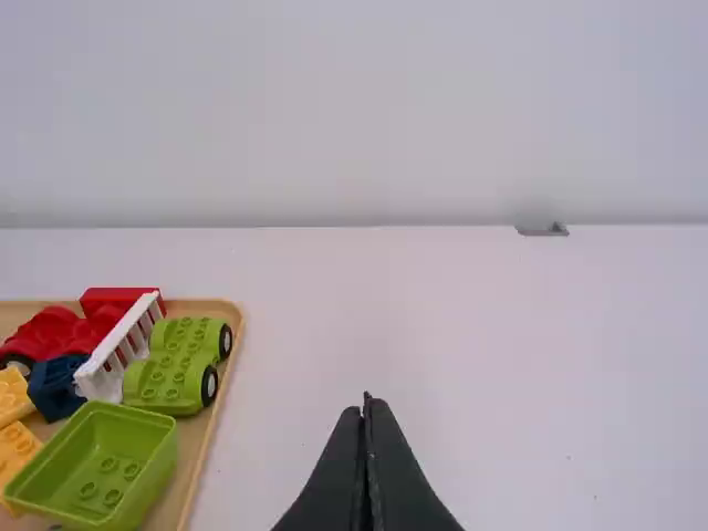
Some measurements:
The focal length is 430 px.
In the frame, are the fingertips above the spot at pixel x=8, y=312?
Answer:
No.
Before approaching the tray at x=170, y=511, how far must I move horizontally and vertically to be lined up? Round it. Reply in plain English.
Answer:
In the plane perpendicular to the gripper's axis, the tool must move to align with the tray by 0.12 m to the left and 0.17 m down.
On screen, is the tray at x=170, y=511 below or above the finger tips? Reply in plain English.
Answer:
The tray at x=170, y=511 appears below the finger tips in the photo.
